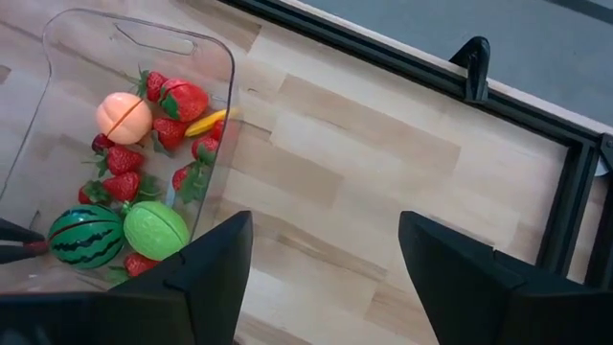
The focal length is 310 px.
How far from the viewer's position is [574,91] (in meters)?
1.27

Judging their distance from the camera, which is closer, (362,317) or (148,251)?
(148,251)

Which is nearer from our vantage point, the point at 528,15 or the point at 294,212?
the point at 294,212

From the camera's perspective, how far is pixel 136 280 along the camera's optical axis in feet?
0.20

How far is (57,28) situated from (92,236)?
27.9 centimetres

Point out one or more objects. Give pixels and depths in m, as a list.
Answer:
- small watermelon (86, 238): 0.278 m

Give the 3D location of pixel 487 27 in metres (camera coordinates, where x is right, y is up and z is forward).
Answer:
(0.776, 0.615, 1.322)

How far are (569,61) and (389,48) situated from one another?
1414 mm

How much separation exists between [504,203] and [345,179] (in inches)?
7.18

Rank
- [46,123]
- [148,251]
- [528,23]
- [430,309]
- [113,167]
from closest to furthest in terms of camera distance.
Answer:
1. [430,309]
2. [148,251]
3. [113,167]
4. [46,123]
5. [528,23]

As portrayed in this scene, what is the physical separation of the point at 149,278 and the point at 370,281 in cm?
30.6

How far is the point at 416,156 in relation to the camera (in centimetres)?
35.9

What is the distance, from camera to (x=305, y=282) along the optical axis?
33.3cm

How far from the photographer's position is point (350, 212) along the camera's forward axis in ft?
1.14

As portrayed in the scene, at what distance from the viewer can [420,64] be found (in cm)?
36.4

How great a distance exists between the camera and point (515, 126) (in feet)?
1.20

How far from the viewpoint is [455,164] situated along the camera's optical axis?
0.36 metres

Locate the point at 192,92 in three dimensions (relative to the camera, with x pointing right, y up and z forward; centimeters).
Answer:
(-11.9, 8.3, 32.8)
